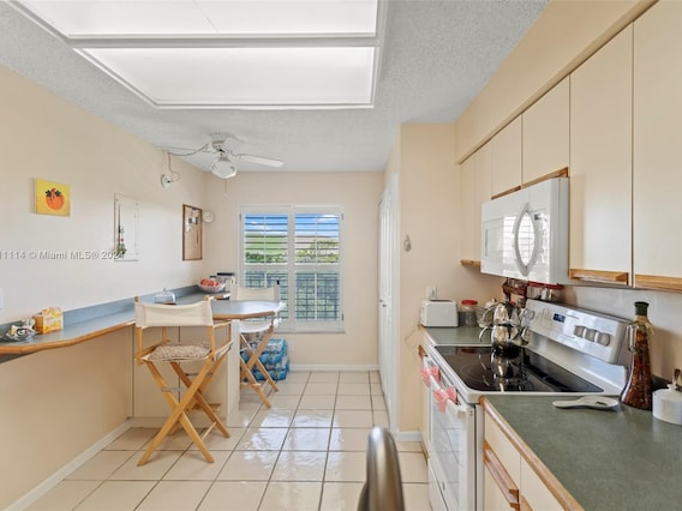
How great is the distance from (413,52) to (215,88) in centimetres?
125

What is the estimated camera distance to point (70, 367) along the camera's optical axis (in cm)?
235

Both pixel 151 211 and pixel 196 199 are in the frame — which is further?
pixel 196 199

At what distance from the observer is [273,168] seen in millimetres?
4155

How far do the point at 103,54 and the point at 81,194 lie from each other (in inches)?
40.3

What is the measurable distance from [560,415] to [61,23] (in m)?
2.53

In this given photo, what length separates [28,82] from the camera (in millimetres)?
2099

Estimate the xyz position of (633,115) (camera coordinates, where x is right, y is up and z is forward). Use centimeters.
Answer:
(85, 40, 99)

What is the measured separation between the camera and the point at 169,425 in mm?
2507

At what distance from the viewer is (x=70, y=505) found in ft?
6.72

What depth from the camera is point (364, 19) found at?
1529mm

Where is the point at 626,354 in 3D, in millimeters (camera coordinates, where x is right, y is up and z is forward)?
(1073, -373, 1285)

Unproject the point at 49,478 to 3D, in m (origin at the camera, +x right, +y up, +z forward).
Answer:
(-1.74, -1.34, 2.19)

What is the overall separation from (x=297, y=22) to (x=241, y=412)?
117 inches

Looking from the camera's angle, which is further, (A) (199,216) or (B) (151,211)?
(A) (199,216)

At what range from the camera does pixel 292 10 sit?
1497 mm

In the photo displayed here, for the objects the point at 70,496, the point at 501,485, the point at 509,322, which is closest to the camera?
the point at 501,485

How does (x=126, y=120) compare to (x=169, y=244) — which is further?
(x=169, y=244)

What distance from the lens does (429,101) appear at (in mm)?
2257

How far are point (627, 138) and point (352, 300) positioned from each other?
3.44m

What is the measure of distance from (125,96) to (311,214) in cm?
234

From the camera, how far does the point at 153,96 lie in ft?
7.68

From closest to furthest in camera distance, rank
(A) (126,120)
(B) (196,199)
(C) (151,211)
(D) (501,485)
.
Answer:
1. (D) (501,485)
2. (A) (126,120)
3. (C) (151,211)
4. (B) (196,199)
